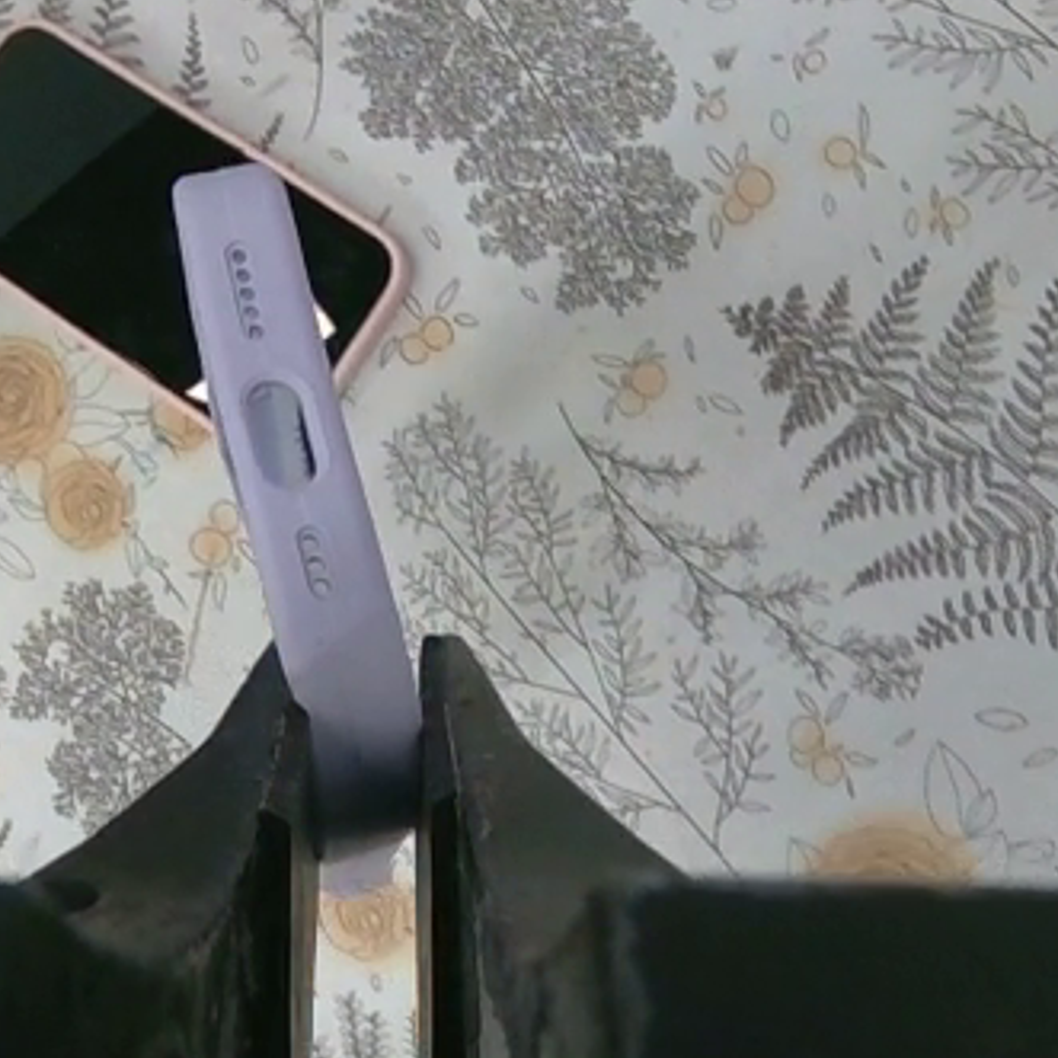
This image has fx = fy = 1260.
**Question:** What does the lilac silicone case near (276, 410) measure across?
**Answer:** 1.2cm.

**Question:** Need to know how long the lilac silicone case near (276, 410) is before moving on.
A. 3.4cm
B. 7.4cm
**Answer:** B. 7.4cm

